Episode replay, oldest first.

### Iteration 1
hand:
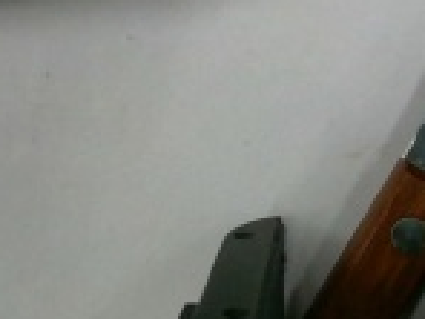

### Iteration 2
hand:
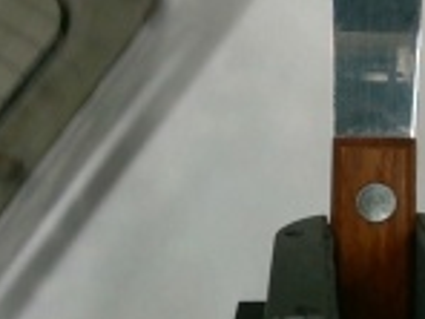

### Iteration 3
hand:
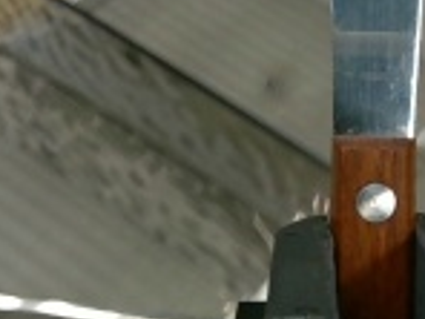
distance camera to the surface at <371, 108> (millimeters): 87
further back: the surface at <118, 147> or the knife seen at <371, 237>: surface at <118, 147>
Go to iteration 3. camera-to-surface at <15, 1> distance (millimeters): 302
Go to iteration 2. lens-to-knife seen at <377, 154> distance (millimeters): 88
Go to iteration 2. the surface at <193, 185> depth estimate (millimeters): 193
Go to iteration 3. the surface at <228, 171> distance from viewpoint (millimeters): 268
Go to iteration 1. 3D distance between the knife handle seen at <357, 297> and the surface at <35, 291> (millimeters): 58
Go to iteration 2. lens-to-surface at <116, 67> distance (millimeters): 211
